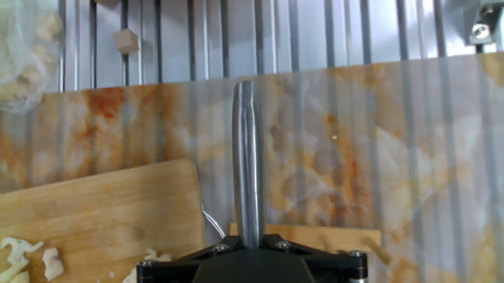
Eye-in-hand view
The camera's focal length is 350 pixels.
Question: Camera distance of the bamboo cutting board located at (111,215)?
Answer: 39 centimetres

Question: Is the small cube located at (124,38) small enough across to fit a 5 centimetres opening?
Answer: yes

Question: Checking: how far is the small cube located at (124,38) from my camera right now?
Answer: 41 centimetres

